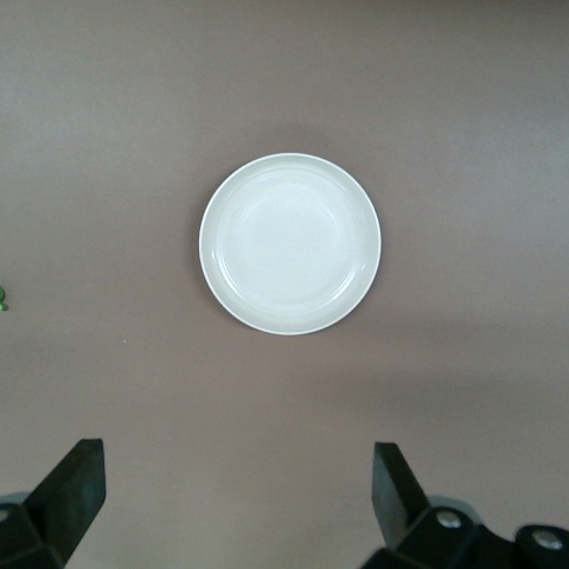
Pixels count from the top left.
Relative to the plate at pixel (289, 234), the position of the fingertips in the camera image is lower.
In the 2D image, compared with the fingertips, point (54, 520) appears lower.
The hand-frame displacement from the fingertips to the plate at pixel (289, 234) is 3 cm to the right, 8 cm up and 36 cm forward.
